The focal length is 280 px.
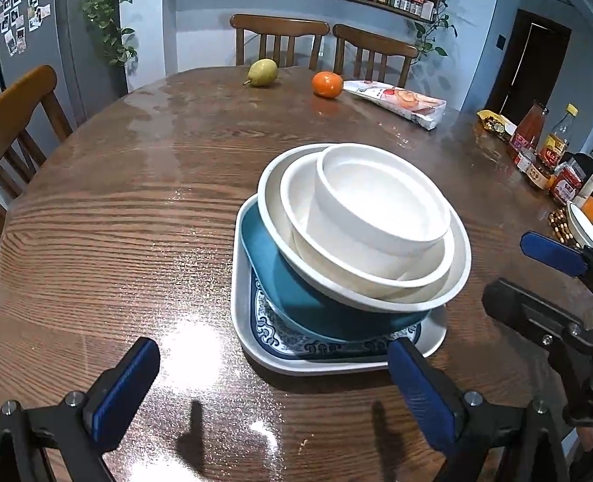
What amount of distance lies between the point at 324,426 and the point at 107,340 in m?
0.15

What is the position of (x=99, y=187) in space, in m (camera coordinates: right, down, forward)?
(-0.210, -0.062, 0.236)

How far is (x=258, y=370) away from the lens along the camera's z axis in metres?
0.15

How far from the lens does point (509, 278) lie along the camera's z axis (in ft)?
0.77

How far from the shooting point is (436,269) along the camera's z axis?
13.5cm

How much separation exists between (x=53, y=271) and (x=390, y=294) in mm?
252

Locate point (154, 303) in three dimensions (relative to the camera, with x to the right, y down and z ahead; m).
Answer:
(-0.096, 0.041, 0.165)

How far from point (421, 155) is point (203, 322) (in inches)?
14.77

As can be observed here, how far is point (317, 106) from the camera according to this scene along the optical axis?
432 mm

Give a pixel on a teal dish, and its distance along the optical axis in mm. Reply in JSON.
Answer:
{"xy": [299, 300], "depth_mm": 139}

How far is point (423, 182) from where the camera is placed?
16.2 centimetres

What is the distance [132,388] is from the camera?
0.07 metres

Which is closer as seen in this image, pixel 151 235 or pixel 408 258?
pixel 408 258

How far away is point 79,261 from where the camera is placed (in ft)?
0.57

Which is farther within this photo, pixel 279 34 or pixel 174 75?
pixel 279 34

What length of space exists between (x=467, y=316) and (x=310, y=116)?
13.60 inches

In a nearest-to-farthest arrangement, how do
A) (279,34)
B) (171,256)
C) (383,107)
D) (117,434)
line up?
(117,434), (171,256), (383,107), (279,34)

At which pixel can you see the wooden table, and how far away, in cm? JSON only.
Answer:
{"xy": [106, 247], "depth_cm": 18.8}

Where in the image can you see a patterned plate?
[276, 353]

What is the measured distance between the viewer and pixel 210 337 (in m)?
0.16
